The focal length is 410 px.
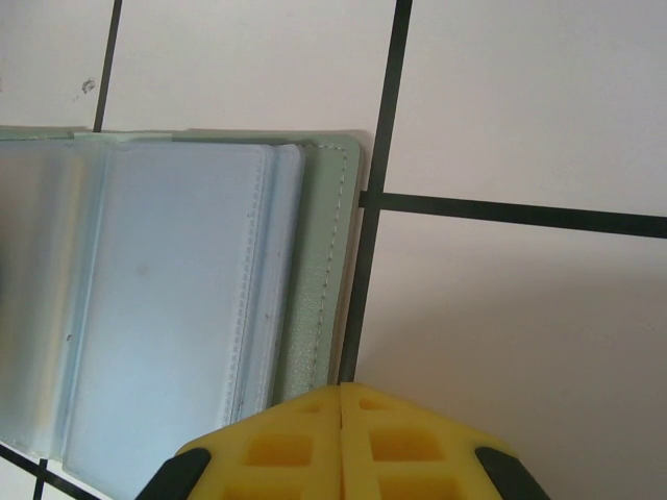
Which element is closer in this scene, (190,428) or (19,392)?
(190,428)

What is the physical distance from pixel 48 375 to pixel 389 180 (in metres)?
0.118

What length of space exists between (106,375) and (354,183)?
88mm

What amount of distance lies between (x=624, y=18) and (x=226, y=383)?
0.377 ft

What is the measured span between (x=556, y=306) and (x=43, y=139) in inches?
6.53

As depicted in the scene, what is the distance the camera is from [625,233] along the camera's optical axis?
76mm

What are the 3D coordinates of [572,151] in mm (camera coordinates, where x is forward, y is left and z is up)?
(80, -47, 20)

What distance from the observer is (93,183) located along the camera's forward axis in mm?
124

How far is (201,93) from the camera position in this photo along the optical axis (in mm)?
118

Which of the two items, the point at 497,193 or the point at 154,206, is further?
the point at 154,206

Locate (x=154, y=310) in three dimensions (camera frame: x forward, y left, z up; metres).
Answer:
(0.111, 0.048, -0.015)

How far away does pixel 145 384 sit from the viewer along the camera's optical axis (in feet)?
0.365

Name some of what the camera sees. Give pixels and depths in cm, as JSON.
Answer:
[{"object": "green cover", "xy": [318, 260], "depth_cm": 10.0}]

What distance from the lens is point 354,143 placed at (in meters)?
0.097

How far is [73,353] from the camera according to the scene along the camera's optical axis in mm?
121

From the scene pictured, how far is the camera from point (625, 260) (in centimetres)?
7.5

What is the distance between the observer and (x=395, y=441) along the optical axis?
71mm

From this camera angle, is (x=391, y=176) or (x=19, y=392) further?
(x=19, y=392)
